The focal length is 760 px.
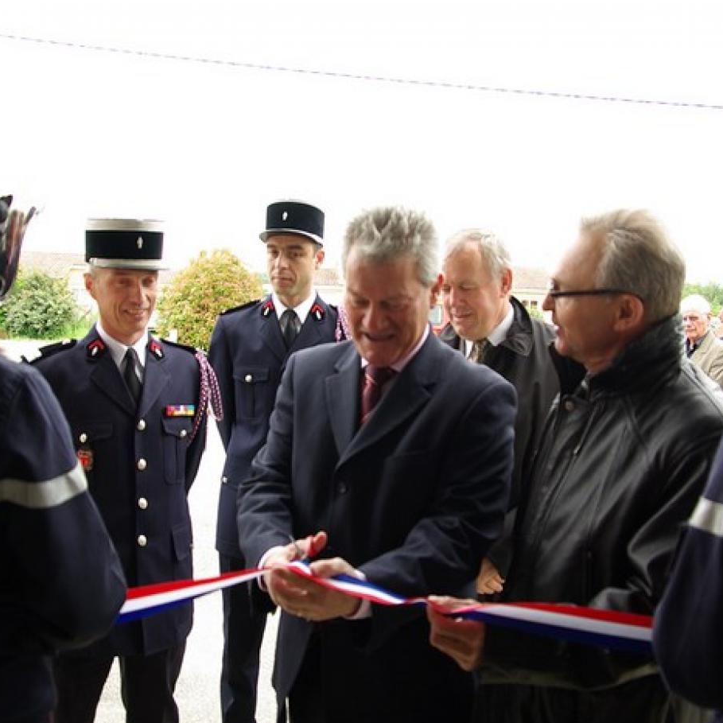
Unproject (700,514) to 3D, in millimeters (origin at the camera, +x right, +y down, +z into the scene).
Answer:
(575, 259, 1287)

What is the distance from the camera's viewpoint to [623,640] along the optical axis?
5.35 feet

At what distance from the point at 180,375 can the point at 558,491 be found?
5.81 ft

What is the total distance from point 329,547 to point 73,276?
22.1m

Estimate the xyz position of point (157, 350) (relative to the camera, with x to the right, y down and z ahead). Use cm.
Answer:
(-82, -5, 305)

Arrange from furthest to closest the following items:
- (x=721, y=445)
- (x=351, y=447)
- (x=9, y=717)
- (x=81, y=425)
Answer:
(x=81, y=425) → (x=351, y=447) → (x=9, y=717) → (x=721, y=445)

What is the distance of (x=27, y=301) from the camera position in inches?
811

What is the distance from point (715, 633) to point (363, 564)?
89cm

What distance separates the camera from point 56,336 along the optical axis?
19.5 meters

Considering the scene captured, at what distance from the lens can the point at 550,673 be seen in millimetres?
1731

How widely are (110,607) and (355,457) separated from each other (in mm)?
656

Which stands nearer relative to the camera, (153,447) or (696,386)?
(696,386)

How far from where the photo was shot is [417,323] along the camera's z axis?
1.98 m

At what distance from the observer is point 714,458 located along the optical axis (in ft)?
4.85

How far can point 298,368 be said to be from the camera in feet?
7.17

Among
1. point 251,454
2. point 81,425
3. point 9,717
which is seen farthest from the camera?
point 251,454

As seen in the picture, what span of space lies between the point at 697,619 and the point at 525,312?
2.02 m

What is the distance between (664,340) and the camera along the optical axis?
1777 millimetres

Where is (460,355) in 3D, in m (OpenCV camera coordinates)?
(0.27, -0.02, 2.10)

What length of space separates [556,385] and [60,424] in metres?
1.94

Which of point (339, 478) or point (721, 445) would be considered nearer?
point (721, 445)

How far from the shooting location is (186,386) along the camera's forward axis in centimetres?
311

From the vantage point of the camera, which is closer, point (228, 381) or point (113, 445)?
point (113, 445)
